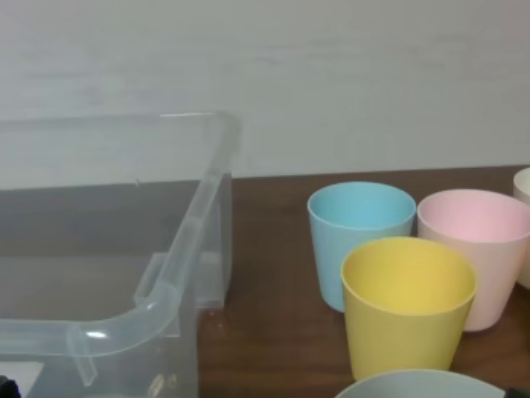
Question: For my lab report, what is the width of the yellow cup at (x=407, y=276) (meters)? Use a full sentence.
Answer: The yellow cup at (x=407, y=276) is roughly 0.070 metres across.

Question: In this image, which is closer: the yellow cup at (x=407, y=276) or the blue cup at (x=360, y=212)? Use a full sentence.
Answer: Of the yellow cup at (x=407, y=276) and the blue cup at (x=360, y=212), the camera is closer to the yellow cup.

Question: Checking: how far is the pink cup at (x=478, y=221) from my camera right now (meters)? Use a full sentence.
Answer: From where the picture was taken, the pink cup at (x=478, y=221) is about 0.357 metres away.

